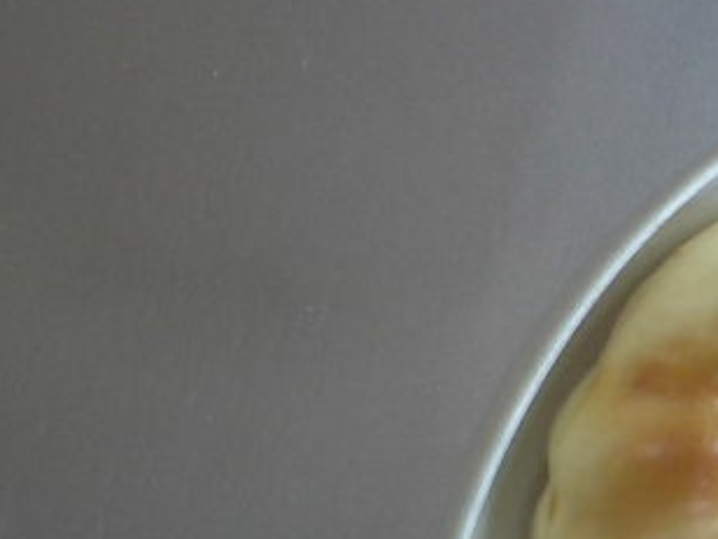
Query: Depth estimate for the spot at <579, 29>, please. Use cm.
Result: 34.4
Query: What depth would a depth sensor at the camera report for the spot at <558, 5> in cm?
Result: 34.0
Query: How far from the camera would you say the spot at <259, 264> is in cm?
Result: 32.3
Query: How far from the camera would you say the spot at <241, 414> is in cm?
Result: 33.1
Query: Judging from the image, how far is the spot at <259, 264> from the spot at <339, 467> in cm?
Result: 7.1
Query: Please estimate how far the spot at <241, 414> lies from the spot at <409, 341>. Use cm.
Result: 5.7
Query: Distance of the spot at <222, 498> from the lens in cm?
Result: 33.4
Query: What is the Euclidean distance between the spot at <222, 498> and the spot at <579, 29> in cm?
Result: 18.4
